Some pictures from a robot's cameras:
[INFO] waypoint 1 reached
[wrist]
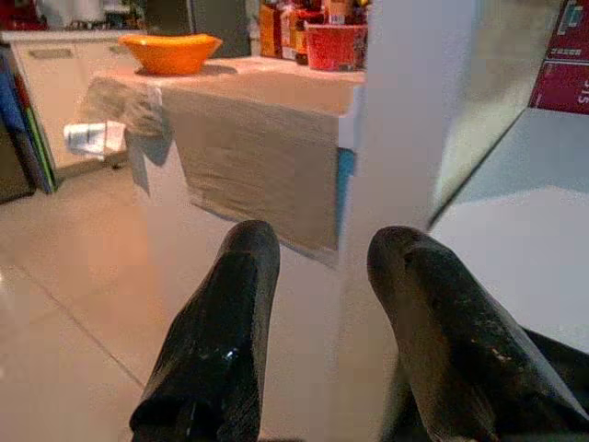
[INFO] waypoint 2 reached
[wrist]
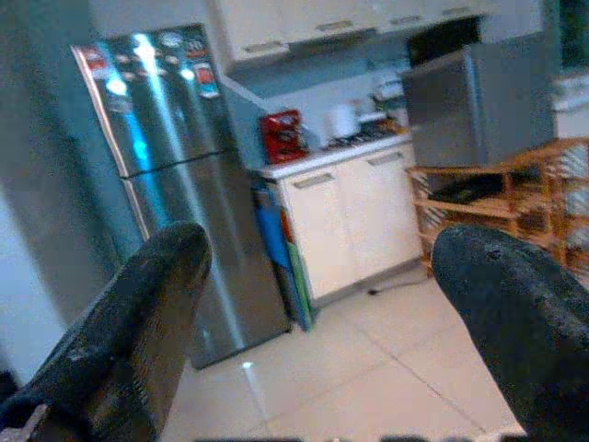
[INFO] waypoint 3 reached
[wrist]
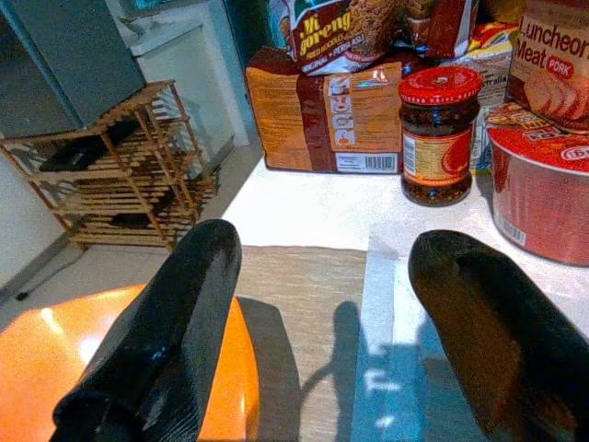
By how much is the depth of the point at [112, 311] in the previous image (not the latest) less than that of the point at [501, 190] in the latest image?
199mm
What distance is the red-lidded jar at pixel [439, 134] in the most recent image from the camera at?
283mm
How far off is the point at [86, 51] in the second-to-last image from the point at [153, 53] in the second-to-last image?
199mm
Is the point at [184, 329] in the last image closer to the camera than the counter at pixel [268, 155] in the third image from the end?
Yes
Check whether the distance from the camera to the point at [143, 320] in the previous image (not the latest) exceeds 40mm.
Yes
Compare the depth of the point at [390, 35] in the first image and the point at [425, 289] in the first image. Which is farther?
The point at [390, 35] in the first image
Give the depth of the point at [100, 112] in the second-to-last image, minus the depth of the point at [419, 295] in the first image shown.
1131mm
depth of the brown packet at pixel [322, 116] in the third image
357mm
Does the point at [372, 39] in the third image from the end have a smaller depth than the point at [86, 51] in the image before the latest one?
Yes
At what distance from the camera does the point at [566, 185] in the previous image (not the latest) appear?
1320mm
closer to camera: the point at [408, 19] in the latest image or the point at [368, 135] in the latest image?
The point at [408, 19] in the latest image
